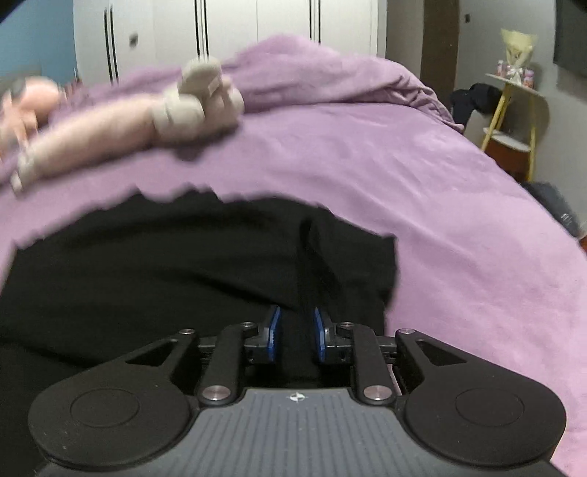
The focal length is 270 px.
Comparing how far point (459, 317) and point (346, 229) are from the camera, the nearer is point (459, 317).
The depth at the yellow side table at (514, 110) is 53.1 inches.
The depth at point (139, 320) is 6.3 inches.
From the camera's viewpoint, the farther of point (484, 320) and point (324, 22) is point (324, 22).
Straight-line distance, the yellow side table at (514, 110) to point (139, 320): 91.9 inches.
The depth of point (168, 100) is 16.0 inches.
Relative to the camera, point (105, 283) sits at a depth of 7.3 inches.
Measured in 3D, the distance from point (459, 317) to point (484, 320) is 0.8 inches.
